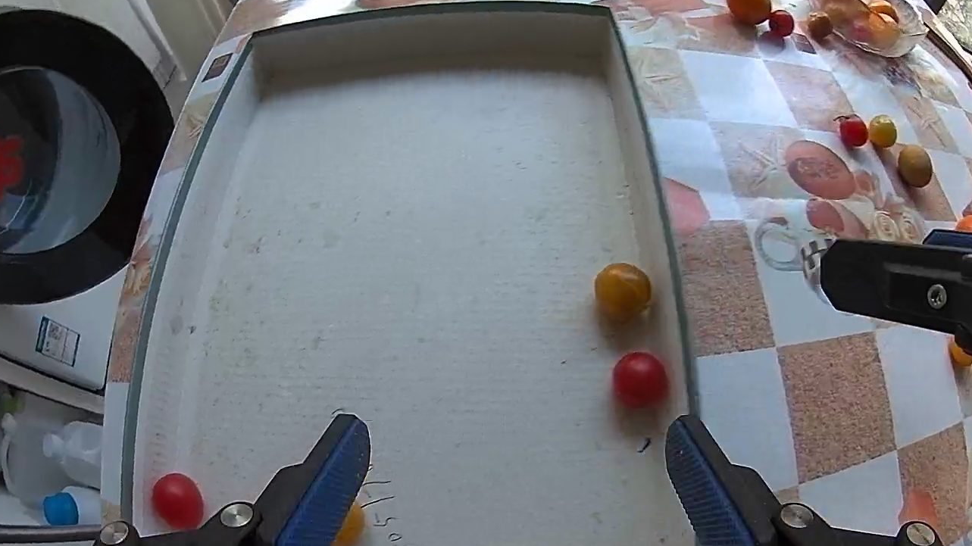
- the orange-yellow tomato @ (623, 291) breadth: 0.9 inches.
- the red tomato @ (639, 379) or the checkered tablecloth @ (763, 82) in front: The red tomato.
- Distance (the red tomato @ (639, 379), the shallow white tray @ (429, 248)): 3.9 inches.
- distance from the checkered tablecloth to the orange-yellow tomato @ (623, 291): 7.6 inches.
